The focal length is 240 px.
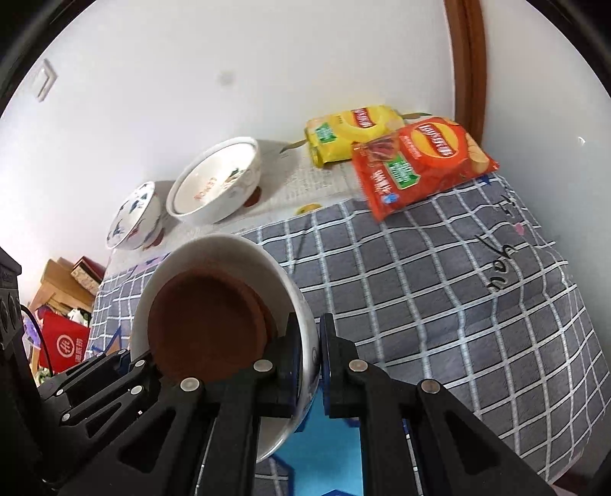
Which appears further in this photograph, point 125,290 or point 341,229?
point 125,290

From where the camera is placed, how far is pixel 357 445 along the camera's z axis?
0.562ft

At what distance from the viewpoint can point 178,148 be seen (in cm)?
40.8

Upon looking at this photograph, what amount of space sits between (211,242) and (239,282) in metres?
0.03

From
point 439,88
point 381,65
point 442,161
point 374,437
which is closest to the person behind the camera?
point 374,437

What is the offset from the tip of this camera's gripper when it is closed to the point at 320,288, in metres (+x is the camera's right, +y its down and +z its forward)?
(0.010, -0.004, 0.140)

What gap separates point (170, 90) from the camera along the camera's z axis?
0.30m

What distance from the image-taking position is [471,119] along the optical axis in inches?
14.32

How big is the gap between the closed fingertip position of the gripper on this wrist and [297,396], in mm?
58

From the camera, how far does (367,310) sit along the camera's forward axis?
238 mm

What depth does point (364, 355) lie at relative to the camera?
0.21m

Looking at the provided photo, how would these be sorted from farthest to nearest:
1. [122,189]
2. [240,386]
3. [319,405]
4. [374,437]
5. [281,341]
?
[122,189] > [319,405] > [281,341] > [240,386] > [374,437]

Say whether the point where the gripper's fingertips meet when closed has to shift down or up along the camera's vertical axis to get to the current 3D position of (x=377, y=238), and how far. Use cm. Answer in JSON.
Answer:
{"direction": "up", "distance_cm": 6.2}

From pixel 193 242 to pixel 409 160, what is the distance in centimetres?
25.5

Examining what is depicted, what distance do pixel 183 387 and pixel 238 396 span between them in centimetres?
2.1

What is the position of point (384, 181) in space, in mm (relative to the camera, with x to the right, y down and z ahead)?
(87, -93, 258)

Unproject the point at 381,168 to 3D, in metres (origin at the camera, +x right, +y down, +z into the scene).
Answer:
(0.086, -0.111, 0.260)

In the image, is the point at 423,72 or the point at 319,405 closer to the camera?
the point at 319,405

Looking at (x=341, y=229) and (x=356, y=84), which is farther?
(x=356, y=84)

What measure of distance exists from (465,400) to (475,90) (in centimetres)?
53.8

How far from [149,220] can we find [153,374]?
405mm

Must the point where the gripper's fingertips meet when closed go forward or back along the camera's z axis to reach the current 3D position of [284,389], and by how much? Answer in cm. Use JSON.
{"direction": "back", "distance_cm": 5.8}

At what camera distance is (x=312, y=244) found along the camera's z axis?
0.979 ft

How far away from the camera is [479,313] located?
185mm

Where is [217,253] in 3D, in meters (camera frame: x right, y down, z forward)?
(-0.052, -0.004, 0.125)

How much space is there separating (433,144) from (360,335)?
0.25 m

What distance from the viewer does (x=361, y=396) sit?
0.07 meters
